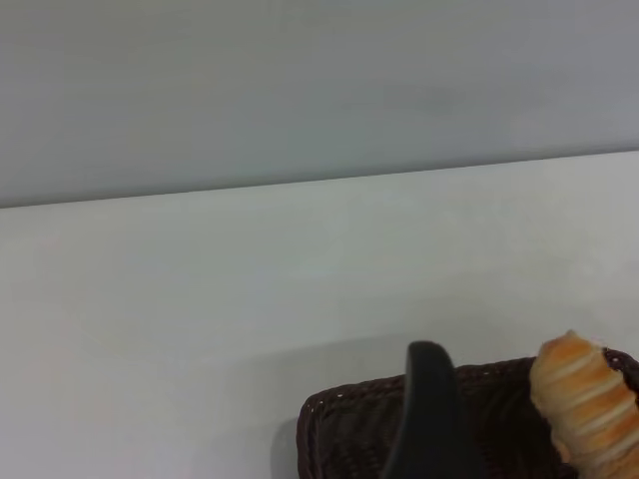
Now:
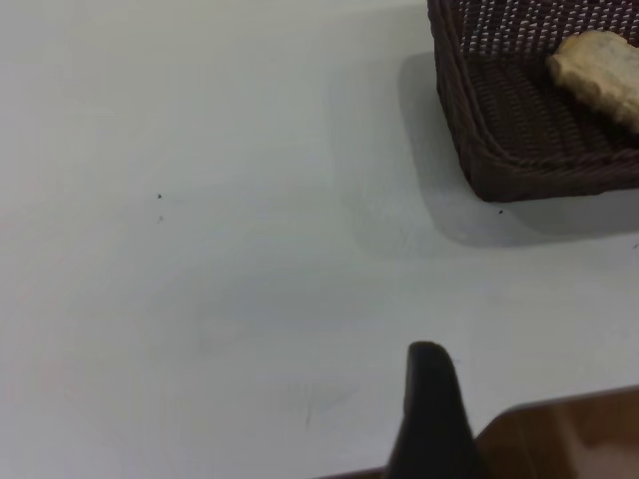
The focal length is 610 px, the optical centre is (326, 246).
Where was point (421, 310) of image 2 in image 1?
out of view
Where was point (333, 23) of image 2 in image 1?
[203, 378]
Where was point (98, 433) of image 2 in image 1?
out of view
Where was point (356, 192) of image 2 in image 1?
out of view
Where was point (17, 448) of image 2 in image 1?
out of view
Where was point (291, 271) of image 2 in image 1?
out of view
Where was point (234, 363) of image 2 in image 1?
out of view
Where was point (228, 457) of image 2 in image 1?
out of view
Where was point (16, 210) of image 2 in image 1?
out of view
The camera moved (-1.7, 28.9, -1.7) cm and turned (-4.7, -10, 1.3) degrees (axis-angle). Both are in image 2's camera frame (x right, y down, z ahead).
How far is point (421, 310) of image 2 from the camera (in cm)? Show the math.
Match in image 1: out of view, so can't triangulate
Estimated depth ≈ 44.9 cm
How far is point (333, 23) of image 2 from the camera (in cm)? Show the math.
Match in image 1: (203, 378)
Lens distortion: small
With the camera's turn undone = (203, 378) rotated by (4.7, 10, -1.3) degrees = (314, 326)
Parallax in y = 326 − 23 = 303 px
Pixels from centre = 326 − 246 = 80 px
Depth = (focal length × move down − pixels from centre × move ahead) / parallax = (610 × 28.9 − 80 × (-1.7)) / 303 = (17629 − (-136)) / 303 = 17765 / 303 = 58.6 cm
